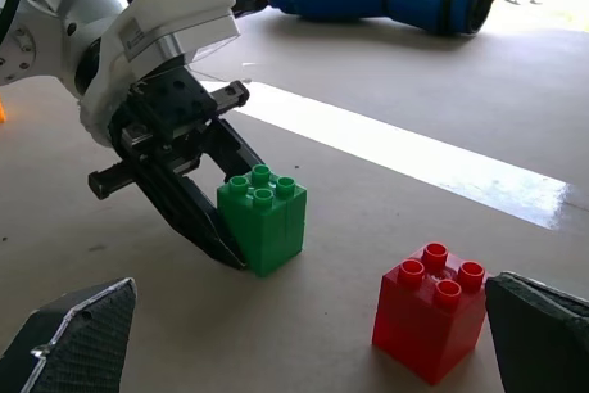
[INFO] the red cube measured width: 4.5 cm
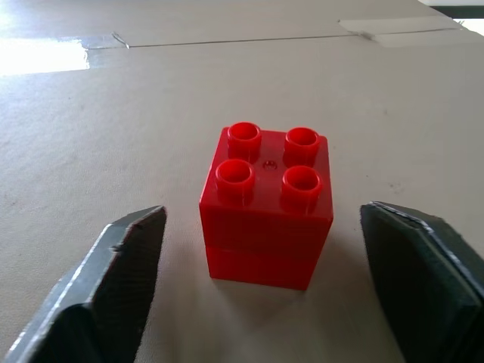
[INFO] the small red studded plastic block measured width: 3.1 cm
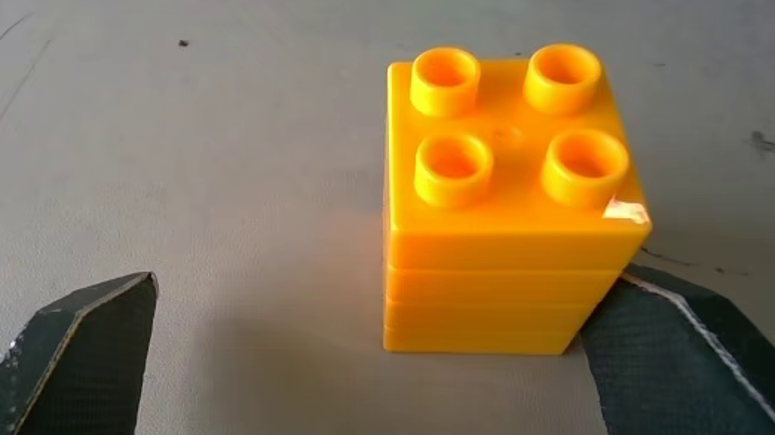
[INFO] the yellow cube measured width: 3.1 cm
